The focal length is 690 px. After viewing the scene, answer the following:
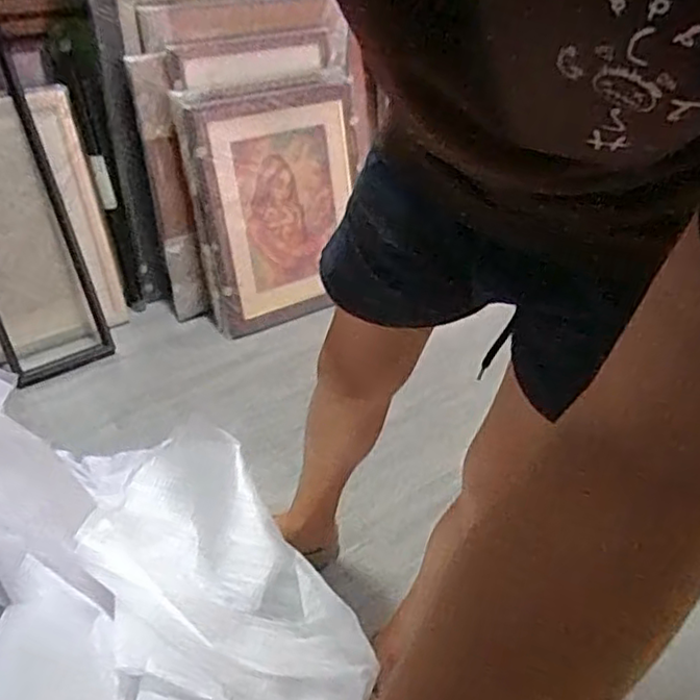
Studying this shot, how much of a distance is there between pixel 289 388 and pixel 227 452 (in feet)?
0.89

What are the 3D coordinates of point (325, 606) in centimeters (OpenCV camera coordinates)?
(-3.5, 36.7, 98.0)

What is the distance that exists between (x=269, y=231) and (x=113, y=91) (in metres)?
0.44

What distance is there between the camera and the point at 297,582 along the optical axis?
3.294 ft

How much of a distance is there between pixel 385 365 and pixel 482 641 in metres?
0.53

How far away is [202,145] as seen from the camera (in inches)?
56.23

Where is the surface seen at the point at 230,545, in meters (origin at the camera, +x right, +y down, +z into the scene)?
(-0.180, 0.295, 1.037)

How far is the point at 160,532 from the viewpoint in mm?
1031

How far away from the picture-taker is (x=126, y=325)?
156.9 centimetres

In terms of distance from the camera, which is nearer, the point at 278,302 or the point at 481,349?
the point at 481,349

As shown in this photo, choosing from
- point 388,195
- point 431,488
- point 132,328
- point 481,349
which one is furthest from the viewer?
point 132,328

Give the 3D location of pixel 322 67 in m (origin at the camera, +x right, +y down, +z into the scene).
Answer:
(-0.064, -0.656, 1.591)

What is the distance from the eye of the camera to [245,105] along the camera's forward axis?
145.8 centimetres

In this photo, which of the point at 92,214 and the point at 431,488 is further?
the point at 92,214

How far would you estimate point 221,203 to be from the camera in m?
1.47

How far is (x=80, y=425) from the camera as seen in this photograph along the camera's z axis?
1337 mm

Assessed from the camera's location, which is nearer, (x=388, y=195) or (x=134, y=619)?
(x=388, y=195)

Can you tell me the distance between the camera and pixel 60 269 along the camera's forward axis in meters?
1.57

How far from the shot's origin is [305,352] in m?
1.47

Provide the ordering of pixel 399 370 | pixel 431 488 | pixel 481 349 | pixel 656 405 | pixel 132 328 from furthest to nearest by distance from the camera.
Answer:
1. pixel 132 328
2. pixel 481 349
3. pixel 431 488
4. pixel 399 370
5. pixel 656 405

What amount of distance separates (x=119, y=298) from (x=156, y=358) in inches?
7.16

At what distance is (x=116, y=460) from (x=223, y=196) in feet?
1.94

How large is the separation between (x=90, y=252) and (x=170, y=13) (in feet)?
1.74
